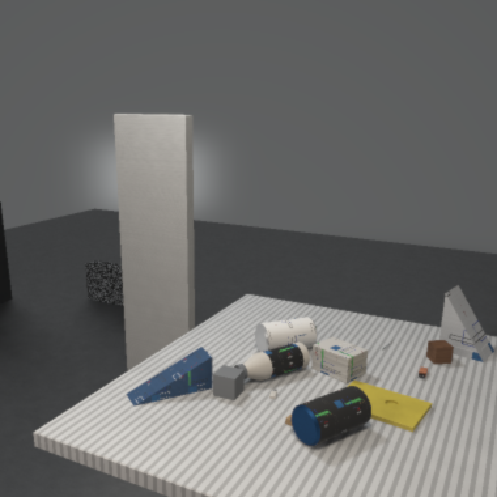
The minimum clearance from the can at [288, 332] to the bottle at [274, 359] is 3.0 centimetres.
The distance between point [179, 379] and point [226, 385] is 8.6 centimetres.
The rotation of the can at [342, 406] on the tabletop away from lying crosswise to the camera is 37 degrees.
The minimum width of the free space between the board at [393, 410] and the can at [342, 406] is 1.8 centimetres.
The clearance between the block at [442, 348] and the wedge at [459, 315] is 2.5 centimetres.
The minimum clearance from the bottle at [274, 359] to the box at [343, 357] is 1.4 centimetres.
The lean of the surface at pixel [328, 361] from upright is 0 degrees.
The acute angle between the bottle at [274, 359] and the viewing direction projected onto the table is 56 degrees.
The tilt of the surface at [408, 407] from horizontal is 0 degrees.
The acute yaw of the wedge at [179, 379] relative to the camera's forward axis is 61 degrees.
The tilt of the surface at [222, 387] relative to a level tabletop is 90 degrees.
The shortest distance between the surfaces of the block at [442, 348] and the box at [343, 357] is 16.0 centimetres.
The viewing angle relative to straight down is 76 degrees.
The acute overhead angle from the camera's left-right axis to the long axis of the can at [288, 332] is 23 degrees.
